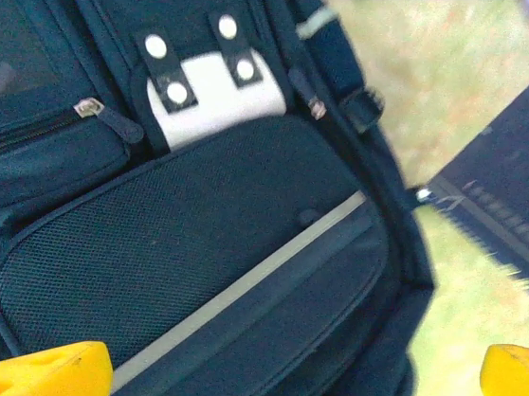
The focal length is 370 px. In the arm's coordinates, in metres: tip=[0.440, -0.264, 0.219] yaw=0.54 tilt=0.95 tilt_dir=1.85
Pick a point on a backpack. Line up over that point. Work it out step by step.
Backpack: pixel (196, 260)
Where the gripper would land: (212, 358)
Error right in the image ≈ -0.015 m
Error up in the image ≈ 0.057 m
Image right, in the arm's axes = (cos(yaw), sin(yaw)) = (cos(0.54), sin(0.54)) = (0.858, 0.514)
Image up, in the arm's axes = (-sin(yaw), cos(yaw)) = (-0.514, 0.858)
Move = error right × image right + error up × image up = -0.015 × (0.858, 0.514) + 0.057 × (-0.514, 0.858) = (-0.042, 0.041) m
Target = tip + move = (0.440, -0.264) + (-0.042, 0.041) = (0.398, -0.223) m
Length of the move = √((-0.042)² + 0.041²) = 0.059 m
Lined up before moving (within 0.02 m)? 0.059 ≥ 0.02, so no
